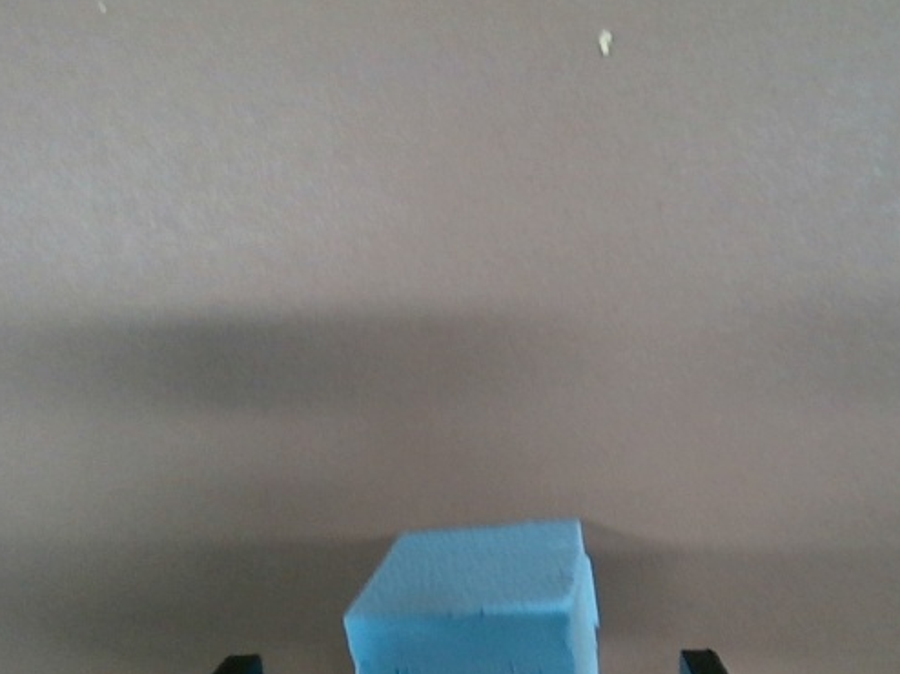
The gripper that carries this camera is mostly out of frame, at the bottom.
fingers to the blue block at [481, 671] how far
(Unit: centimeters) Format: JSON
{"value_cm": 0.3}
